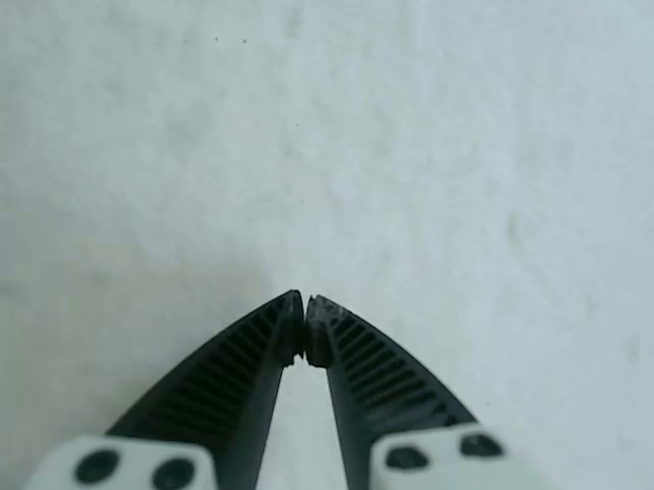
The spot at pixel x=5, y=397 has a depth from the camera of 140 millimetres.
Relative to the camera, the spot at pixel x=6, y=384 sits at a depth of 141 millimetres.
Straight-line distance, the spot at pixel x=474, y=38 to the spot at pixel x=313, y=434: 171 millimetres.
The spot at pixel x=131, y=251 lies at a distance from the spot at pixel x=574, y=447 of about 190 millimetres.
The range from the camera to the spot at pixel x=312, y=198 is 170 millimetres.
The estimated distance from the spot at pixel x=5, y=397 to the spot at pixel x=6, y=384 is 4 millimetres.
